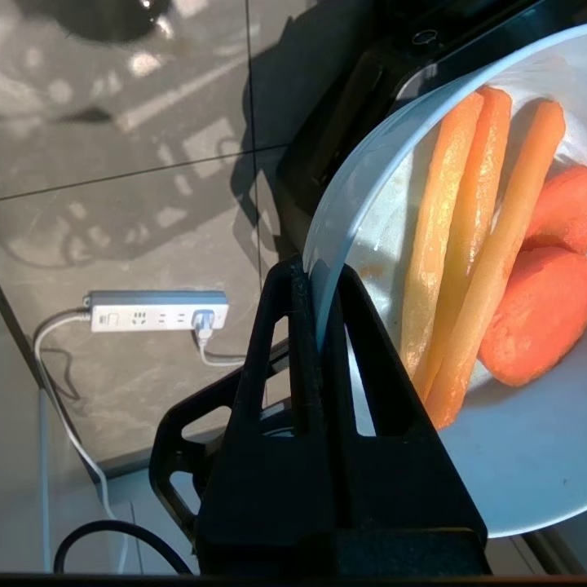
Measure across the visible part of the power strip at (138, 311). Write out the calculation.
Actual span ≈ 21.4 cm
Endpoints: (90, 311), (227, 311)
Apparent span = 227 - 90 = 137 px
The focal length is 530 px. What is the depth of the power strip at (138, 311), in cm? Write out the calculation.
Distance from the camera = focal length × actual span / apparent span = 530 × 21.4 / 137 = 82.8 cm
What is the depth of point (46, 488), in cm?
65.0
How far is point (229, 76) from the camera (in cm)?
63.7
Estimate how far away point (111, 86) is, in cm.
60.2
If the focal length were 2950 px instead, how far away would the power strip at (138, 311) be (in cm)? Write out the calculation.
Distance from the camera = focal length × actual span / apparent span = 2950 × 21.4 / 137 = 460.8 cm
